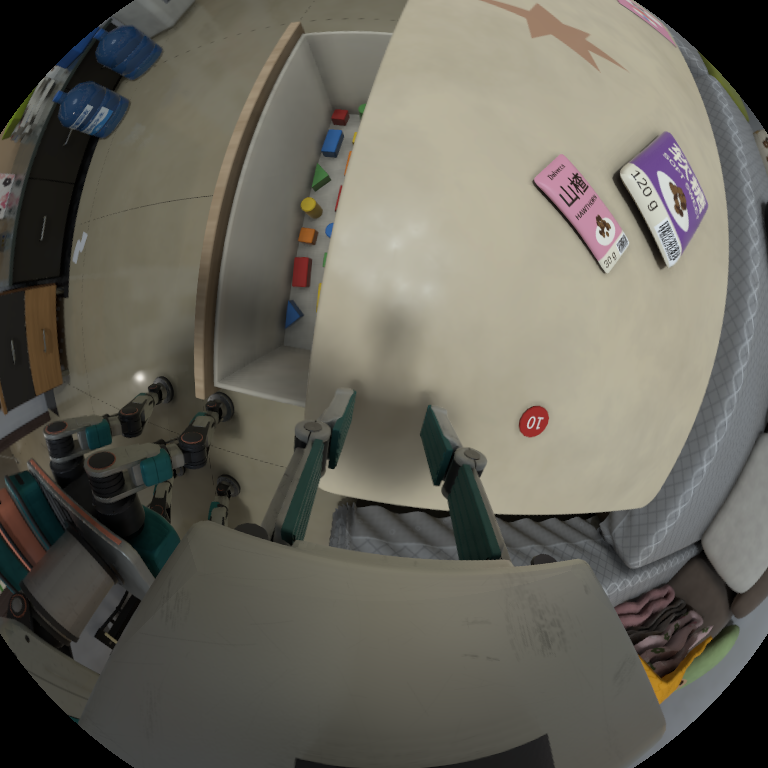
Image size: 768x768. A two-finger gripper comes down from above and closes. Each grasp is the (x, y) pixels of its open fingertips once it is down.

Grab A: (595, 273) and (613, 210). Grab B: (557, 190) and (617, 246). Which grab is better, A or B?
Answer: A

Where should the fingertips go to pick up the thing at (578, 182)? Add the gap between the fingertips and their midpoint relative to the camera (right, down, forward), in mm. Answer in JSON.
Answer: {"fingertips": [[567, 234], [601, 193]], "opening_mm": 78, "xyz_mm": [197, -167, 181]}

